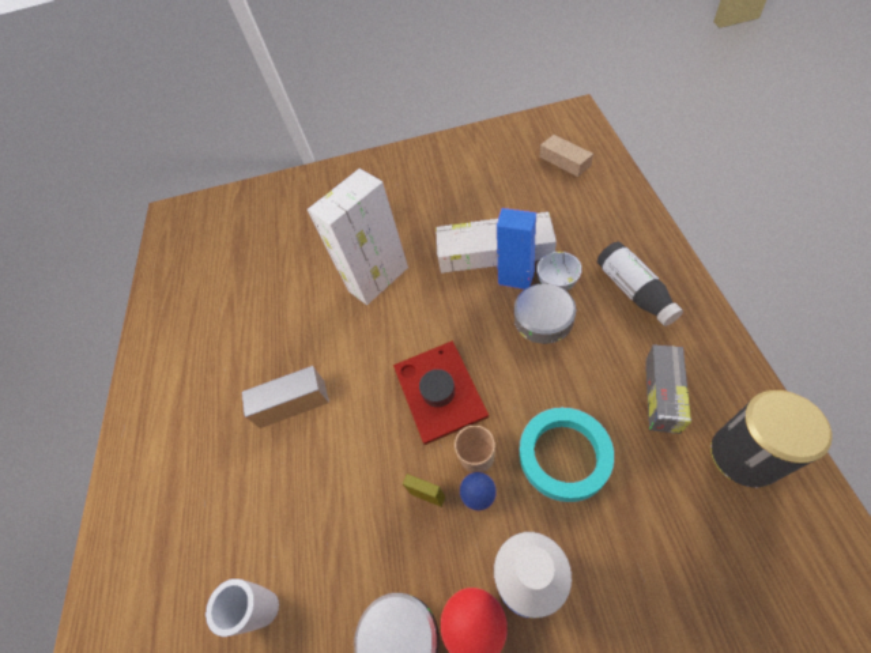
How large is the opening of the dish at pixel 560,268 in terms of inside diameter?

6.1 cm

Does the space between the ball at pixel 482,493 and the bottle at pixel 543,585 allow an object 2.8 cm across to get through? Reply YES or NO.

YES

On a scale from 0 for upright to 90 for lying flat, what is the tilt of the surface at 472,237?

90°

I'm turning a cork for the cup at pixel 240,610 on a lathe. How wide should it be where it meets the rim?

3.9 cm

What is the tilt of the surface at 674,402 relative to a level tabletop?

0°

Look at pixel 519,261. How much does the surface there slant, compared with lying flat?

90°

